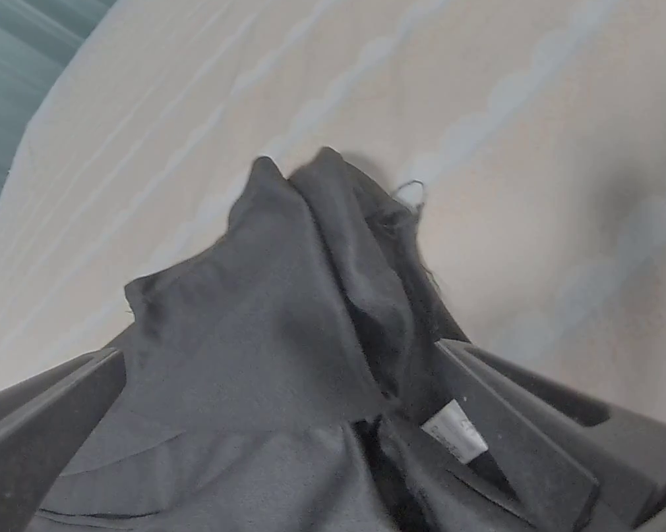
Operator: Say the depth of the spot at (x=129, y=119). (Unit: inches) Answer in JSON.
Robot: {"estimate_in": 12.6}
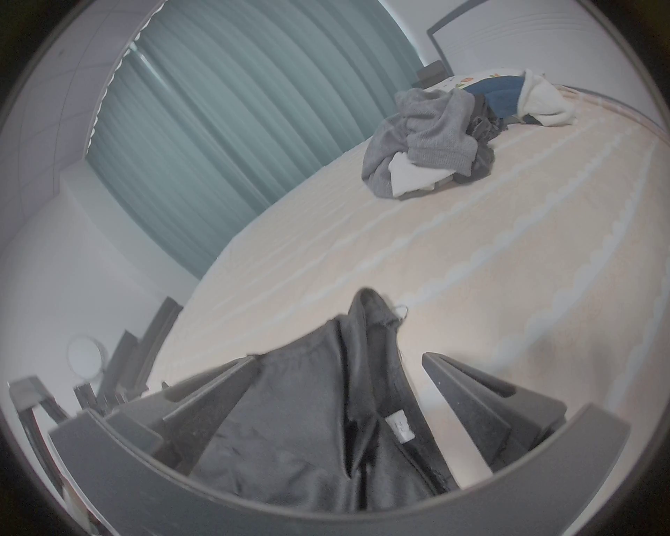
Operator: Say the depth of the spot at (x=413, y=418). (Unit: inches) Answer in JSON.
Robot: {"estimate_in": 3.5}
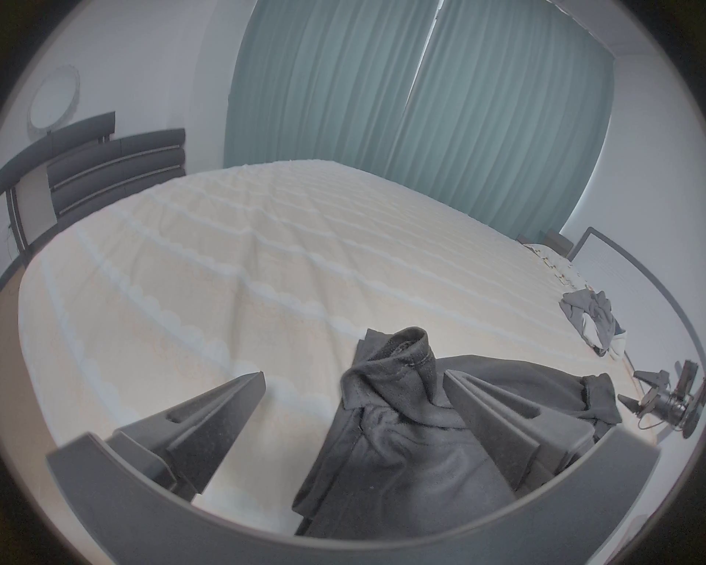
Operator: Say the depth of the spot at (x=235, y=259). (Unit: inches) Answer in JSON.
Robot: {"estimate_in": 7.3}
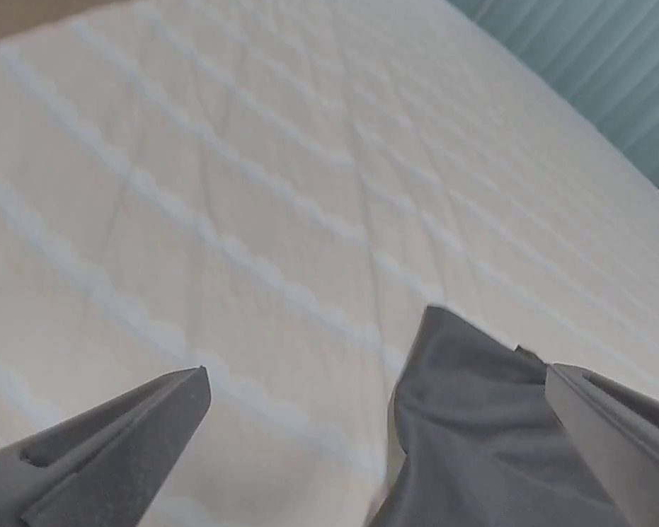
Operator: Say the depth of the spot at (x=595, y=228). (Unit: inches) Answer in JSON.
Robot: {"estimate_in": 22.2}
